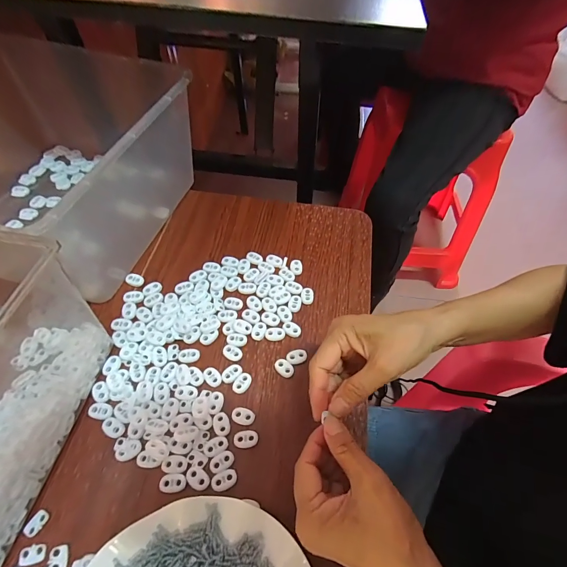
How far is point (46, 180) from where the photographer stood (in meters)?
0.54

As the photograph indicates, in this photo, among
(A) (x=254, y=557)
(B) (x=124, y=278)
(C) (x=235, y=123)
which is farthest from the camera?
(C) (x=235, y=123)

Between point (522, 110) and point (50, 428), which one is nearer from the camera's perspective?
point (50, 428)

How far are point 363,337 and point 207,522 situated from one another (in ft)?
0.65

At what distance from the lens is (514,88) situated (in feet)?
2.05

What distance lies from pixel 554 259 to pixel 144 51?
5.729 feet

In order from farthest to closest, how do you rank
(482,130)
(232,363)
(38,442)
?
(482,130) → (232,363) → (38,442)

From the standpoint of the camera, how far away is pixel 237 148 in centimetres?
149.4

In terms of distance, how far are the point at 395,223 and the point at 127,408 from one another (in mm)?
561

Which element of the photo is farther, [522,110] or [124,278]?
[522,110]

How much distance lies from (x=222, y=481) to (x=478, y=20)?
2.617ft

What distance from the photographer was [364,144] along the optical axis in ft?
3.30

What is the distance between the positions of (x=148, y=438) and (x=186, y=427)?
0.114 feet

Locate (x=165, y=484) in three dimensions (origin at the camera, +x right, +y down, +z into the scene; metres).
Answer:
(-0.104, 0.180, 0.287)

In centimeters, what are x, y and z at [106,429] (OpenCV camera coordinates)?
(-16.7, 14.1, 31.7)

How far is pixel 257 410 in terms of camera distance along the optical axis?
327 mm

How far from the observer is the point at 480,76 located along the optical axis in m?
0.62

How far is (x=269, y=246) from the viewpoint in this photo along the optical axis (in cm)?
46.6

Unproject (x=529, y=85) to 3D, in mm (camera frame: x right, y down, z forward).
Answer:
(464, -368, 626)

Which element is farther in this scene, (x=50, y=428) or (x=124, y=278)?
(x=124, y=278)

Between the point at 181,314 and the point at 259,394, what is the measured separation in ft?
0.43

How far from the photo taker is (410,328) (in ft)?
0.87

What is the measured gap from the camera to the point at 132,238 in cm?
47.1
